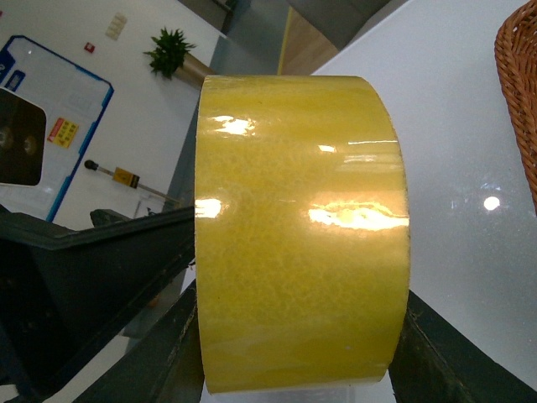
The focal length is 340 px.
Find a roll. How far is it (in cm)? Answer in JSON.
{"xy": [298, 251], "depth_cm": 7.3}
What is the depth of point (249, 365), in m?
0.079
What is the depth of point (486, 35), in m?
0.406
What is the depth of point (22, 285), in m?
0.112
